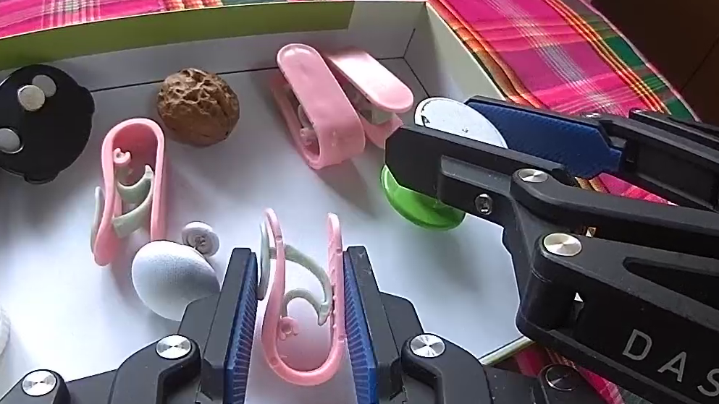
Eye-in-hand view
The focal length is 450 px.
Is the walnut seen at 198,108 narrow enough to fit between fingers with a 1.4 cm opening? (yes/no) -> no
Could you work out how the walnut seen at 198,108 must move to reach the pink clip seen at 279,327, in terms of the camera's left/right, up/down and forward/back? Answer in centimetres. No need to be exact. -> 3 right / 6 down / 4 back
